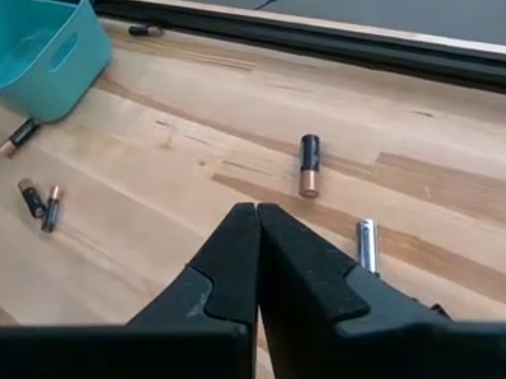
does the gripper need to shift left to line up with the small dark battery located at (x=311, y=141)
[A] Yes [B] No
[B]
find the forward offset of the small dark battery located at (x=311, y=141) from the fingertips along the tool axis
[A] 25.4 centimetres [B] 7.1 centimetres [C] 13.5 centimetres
[A]
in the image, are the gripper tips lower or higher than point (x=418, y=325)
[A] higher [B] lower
[A]
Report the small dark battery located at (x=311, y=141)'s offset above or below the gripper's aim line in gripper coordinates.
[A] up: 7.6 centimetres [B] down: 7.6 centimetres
[B]
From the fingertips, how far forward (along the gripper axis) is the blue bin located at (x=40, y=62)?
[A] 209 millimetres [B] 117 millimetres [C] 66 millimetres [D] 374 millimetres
[D]
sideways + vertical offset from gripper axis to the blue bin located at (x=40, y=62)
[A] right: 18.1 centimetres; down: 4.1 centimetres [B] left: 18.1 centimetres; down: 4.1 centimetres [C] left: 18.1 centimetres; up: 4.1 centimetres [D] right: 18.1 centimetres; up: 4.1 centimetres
[B]
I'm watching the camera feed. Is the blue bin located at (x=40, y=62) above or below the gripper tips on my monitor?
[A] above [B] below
[A]
